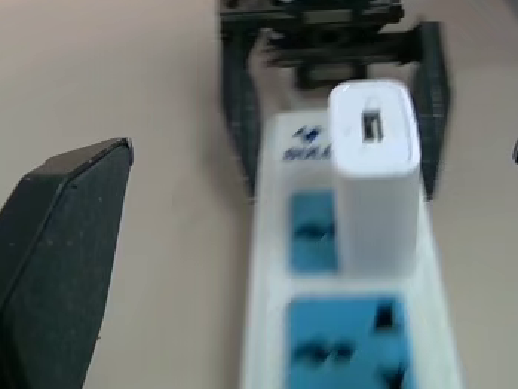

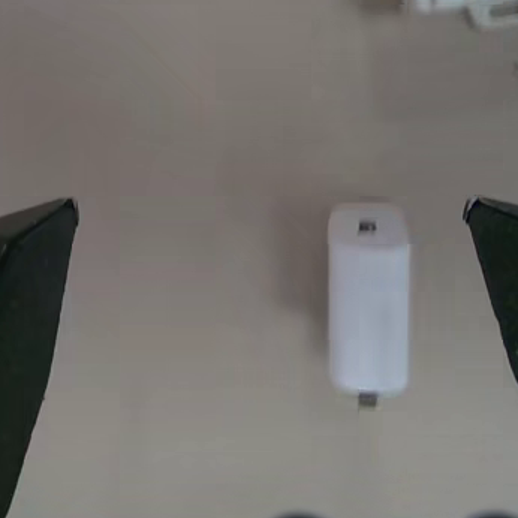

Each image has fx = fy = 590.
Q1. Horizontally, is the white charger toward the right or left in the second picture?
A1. Right

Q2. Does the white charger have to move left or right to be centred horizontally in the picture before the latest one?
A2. Left

